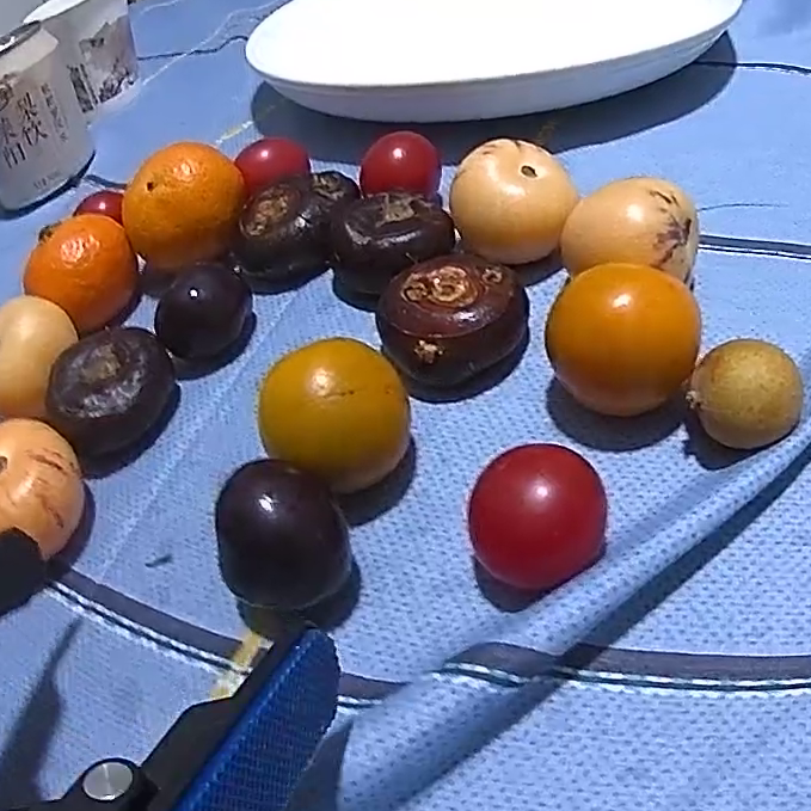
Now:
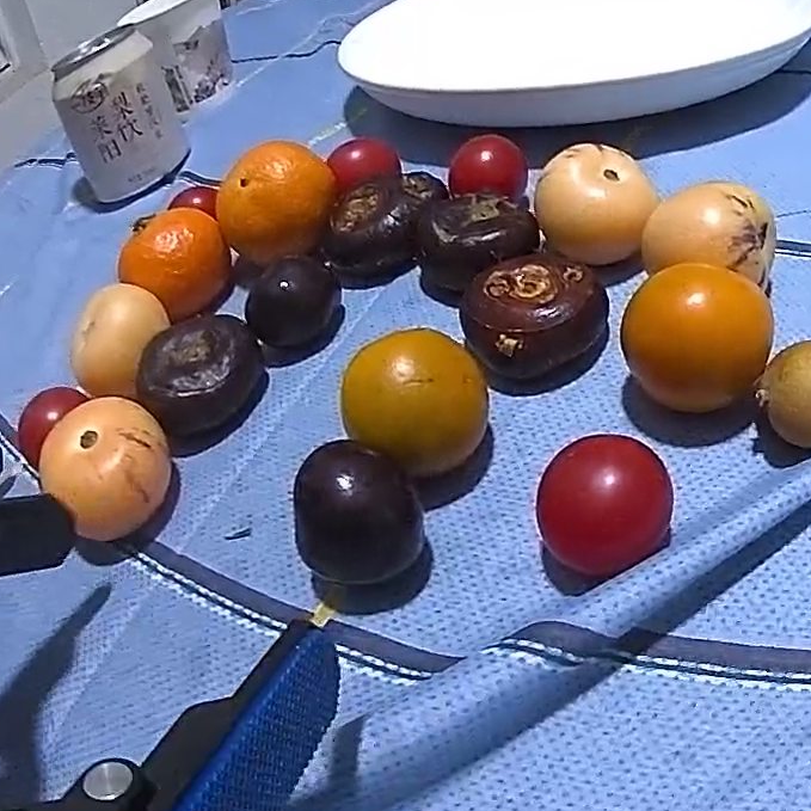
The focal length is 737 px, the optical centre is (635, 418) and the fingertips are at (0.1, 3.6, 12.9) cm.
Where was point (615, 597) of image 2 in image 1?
[557, 614]
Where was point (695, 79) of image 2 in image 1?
[611, 71]
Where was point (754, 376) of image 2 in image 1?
[683, 377]
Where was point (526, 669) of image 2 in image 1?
[470, 693]
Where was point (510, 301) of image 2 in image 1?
[429, 305]
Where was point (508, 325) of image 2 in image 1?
[427, 330]
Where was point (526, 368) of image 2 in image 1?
[447, 375]
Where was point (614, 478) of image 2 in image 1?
[547, 489]
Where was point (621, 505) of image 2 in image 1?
[556, 517]
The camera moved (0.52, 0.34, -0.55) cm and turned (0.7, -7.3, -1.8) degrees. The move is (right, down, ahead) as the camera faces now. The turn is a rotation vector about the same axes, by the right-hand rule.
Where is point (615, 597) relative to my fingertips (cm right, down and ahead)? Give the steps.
In image 1: (557, 614)
Lens distortion: too large to triangulate
Depth by eye ~ 14.0 cm
Right of the camera = (x - centre x) * depth / focal length = (615 - 635) * 14.0 / 737 = -0.4 cm
Down from the camera = (y - centre y) * depth / focal length = (597 - 418) * 14.0 / 737 = 3.4 cm
From the fingertips = (right, down, depth) - fingertips = (-0.4, 3.4, 14.0) - (0.1, 3.6, 12.9) = (-0.5, -0.2, 1.1) cm
If I closed now, would that point be between the fingertips? maybe
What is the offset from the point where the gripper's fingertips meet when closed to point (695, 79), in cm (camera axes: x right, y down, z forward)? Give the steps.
In image 1: (611, 71)
Lens distortion: too large to triangulate
Depth by eye ~ 26.9 cm
Right of the camera ~ 2.4 cm
Down from the camera ~ -13.4 cm
From the fingertips = (right, down, depth) - fingertips = (2.4, -13.4, 26.9) - (0.1, 3.6, 12.9) = (2.3, -17.0, 14.0) cm
If I closed now, would that point be between the fingertips? no
